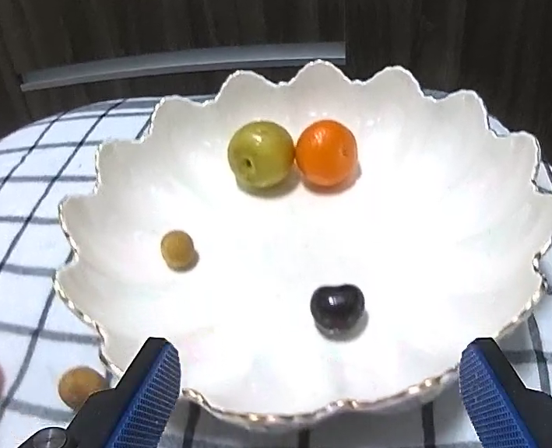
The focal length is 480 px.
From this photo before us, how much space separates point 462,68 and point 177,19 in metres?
0.446

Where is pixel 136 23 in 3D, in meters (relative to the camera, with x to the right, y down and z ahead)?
(-0.222, -0.308, 0.680)

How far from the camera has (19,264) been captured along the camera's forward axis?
0.325 metres

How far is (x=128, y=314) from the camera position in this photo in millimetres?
250

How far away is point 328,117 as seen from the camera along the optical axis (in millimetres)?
362

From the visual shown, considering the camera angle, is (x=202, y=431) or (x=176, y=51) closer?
(x=202, y=431)

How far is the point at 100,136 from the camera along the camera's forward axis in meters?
0.441

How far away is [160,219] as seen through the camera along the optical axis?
32.2cm

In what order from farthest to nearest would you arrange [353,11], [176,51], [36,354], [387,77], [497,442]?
[176,51], [353,11], [387,77], [36,354], [497,442]

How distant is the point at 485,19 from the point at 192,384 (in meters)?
0.647

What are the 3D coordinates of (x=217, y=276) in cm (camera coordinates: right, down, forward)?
(-3.6, 3.2, 29.5)

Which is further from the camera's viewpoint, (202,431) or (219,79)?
(219,79)

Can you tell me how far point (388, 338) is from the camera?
24.3 cm

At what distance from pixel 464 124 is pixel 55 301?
0.302m

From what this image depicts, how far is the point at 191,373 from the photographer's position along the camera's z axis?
230mm

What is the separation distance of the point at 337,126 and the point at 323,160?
0.086ft

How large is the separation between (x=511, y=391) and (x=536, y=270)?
136 mm

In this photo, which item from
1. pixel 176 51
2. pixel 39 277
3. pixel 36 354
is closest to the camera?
pixel 36 354

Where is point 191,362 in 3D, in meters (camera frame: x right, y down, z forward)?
(-0.044, 0.071, 0.239)

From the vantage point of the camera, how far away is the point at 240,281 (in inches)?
11.41

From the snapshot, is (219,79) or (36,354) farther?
(219,79)

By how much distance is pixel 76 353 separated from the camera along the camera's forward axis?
26.6cm

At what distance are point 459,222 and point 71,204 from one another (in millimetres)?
239
